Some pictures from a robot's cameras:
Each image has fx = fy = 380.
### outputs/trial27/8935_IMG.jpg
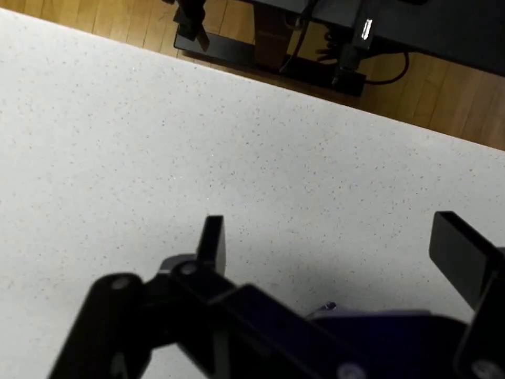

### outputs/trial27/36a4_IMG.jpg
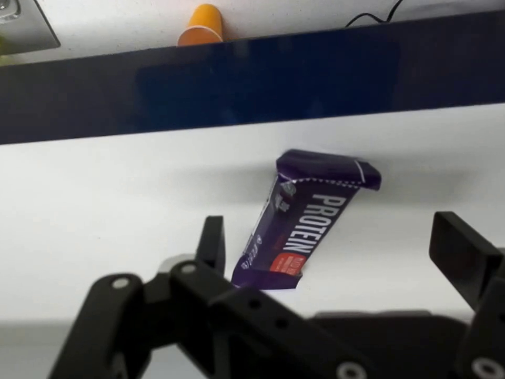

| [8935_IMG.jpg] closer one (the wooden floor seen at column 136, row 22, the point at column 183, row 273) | the point at column 183, row 273 |
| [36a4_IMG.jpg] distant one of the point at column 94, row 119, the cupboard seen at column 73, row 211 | the cupboard seen at column 73, row 211 |
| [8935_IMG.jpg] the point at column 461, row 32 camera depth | 0.405 meters |
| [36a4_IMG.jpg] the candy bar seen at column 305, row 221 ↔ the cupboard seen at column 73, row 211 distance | 0.137 meters |
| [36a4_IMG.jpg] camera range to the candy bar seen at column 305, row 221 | 0.200 meters |
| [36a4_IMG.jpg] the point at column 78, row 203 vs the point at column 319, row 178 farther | the point at column 78, row 203 |
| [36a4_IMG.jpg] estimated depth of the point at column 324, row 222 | 0.202 meters |
